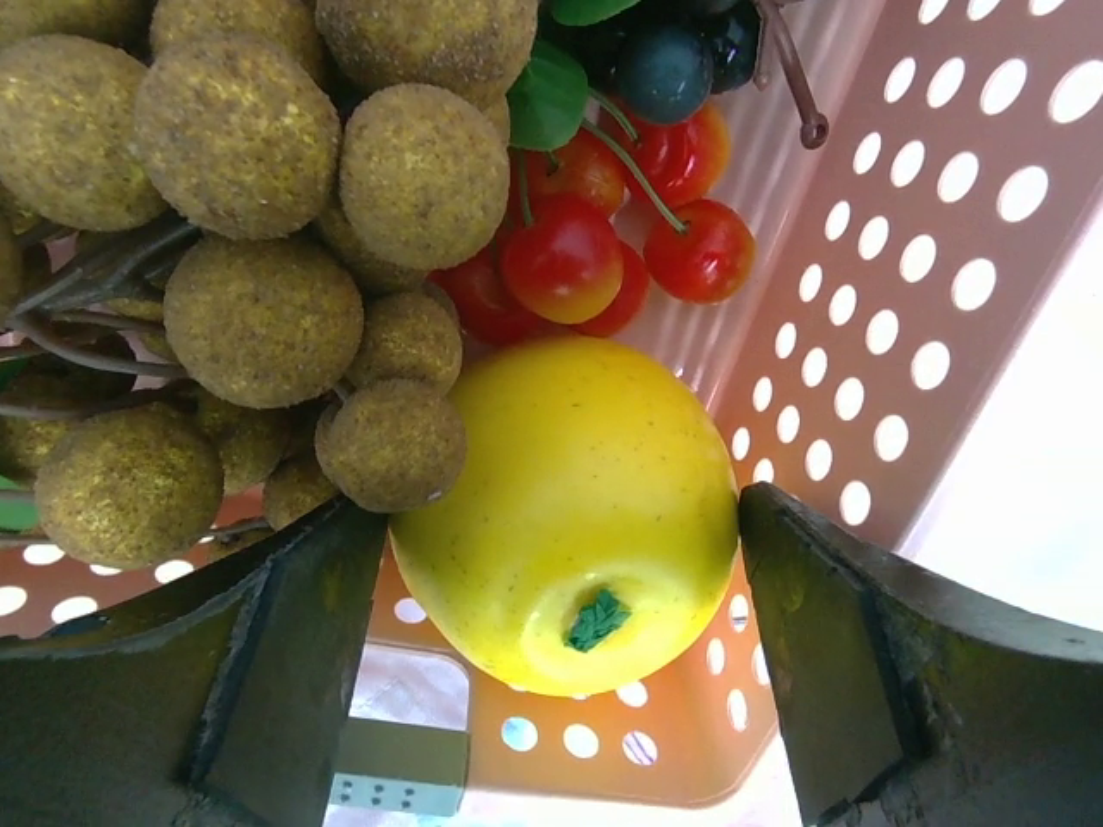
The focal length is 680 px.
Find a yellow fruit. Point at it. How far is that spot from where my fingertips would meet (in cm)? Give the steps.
Where the fingertips would meet: at (564, 501), depth ≈ 14.9 cm
Yellow fruit: at (592, 498), depth ≈ 12.1 cm
Ahead = object depth - fingertip depth = 12.1 - 14.9 = -2.8 cm
Right of the fingertips ≈ 0.5 cm
Down from the fingertips ≈ -0.4 cm
Total distance = √(ahead² + right² + down²) = √((-2.8)² + 0.5² + (-0.4)²) = 2.9 cm
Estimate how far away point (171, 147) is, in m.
0.07
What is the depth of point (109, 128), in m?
0.07
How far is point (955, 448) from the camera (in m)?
0.10
